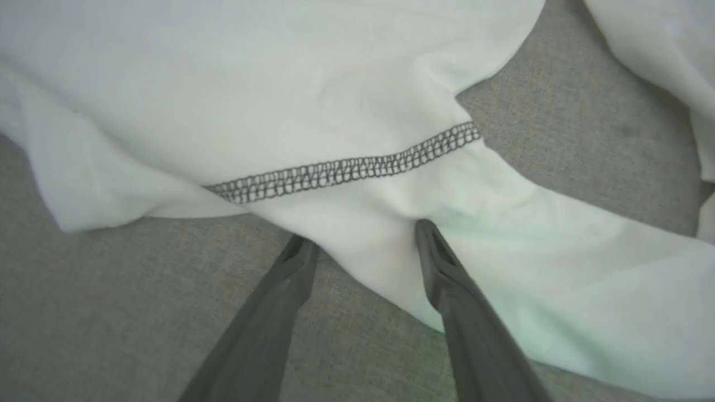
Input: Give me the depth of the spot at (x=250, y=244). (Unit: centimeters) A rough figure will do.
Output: I'd say 10 cm.
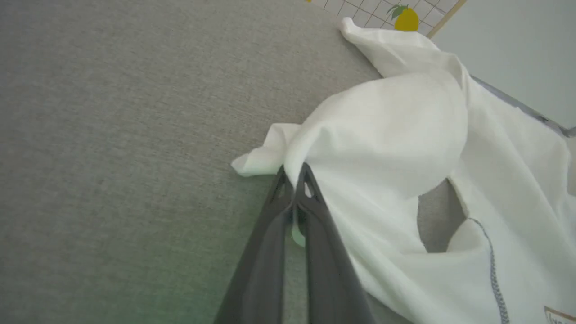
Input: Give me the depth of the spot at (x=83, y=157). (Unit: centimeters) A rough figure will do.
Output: I'd say 10 cm.
